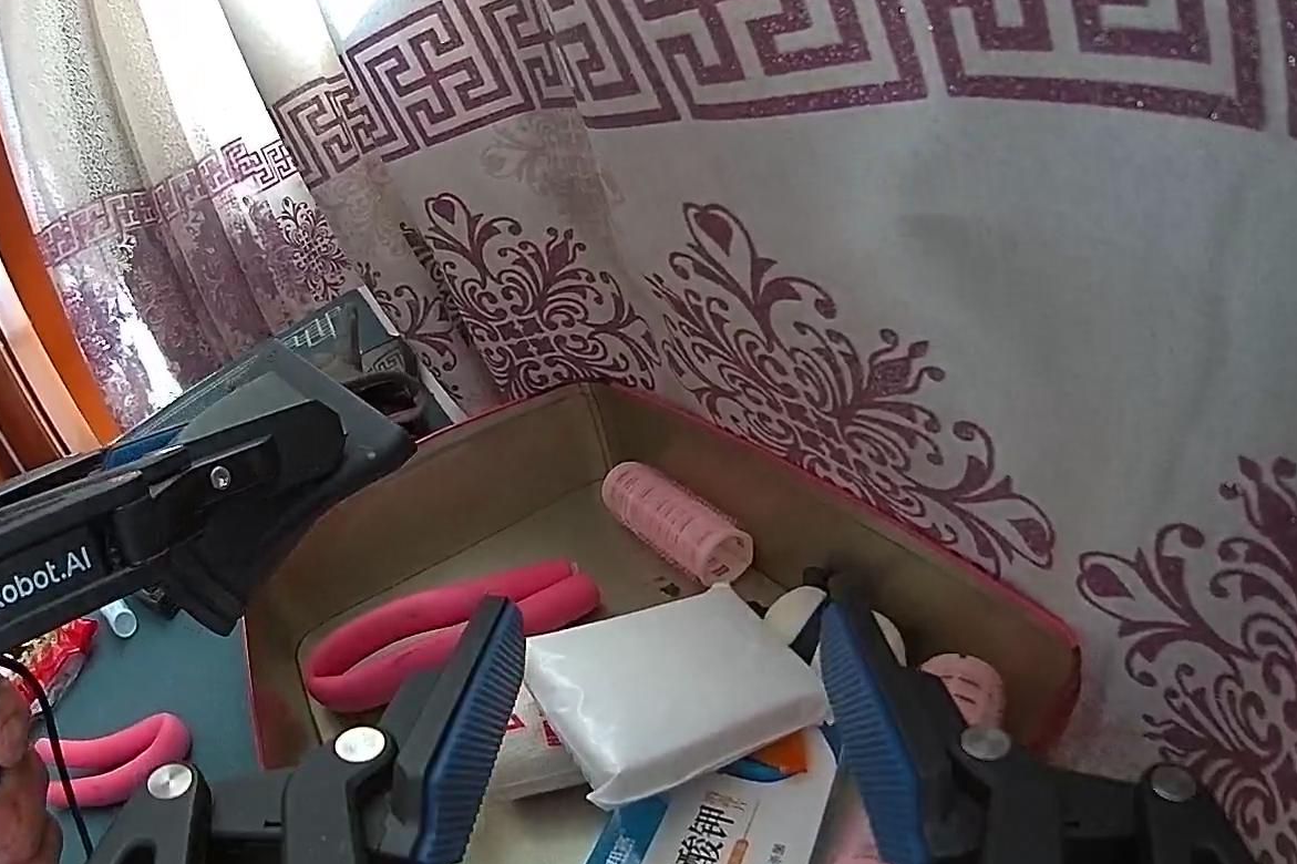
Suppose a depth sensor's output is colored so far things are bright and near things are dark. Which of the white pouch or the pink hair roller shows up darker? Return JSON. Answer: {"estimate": "the white pouch"}
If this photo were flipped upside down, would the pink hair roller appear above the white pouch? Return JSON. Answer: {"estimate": "no"}
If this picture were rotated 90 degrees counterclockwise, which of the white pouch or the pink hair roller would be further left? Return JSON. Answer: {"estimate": "the pink hair roller"}
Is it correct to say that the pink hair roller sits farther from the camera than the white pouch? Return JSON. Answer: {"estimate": "yes"}
